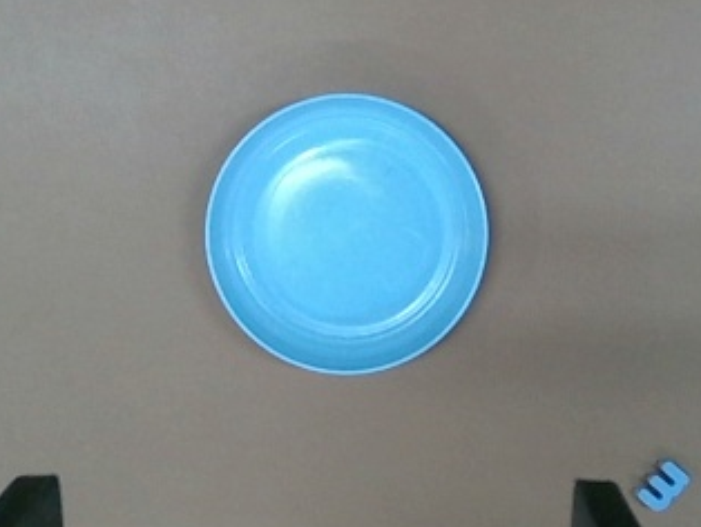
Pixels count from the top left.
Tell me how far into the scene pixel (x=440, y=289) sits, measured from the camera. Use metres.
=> 0.634 m
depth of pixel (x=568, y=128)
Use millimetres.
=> 625 mm
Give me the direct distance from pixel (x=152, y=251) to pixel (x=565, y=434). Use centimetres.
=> 33.7 cm
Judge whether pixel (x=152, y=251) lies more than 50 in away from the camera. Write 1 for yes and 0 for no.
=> 0
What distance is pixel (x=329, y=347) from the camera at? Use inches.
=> 25.1 in
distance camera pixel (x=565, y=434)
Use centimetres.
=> 65.8 cm
